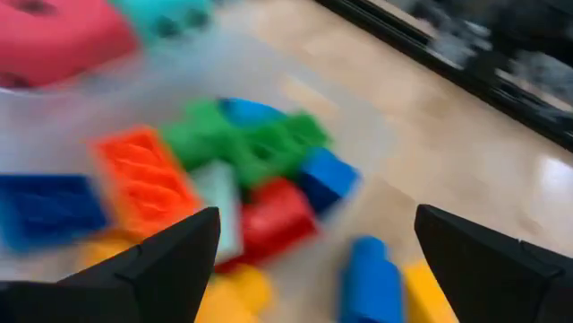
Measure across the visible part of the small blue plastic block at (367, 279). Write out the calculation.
Physical size ≈ 3.9 cm
Edge pixels: (342, 279), (400, 279)
Size in pixels = 400 - 342 = 58 px
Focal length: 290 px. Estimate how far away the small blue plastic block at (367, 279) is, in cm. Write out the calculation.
Depth = focal length · physical size / size in pixels = 290 · 3.9 / 58 = 19.5 cm
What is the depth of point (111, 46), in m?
0.183
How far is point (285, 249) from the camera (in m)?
0.176
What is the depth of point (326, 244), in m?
0.225
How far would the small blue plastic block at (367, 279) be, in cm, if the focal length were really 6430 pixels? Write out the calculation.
Depth = focal length · physical size / size in pixels = 6430 · 3.9 / 58 = 432.4 cm
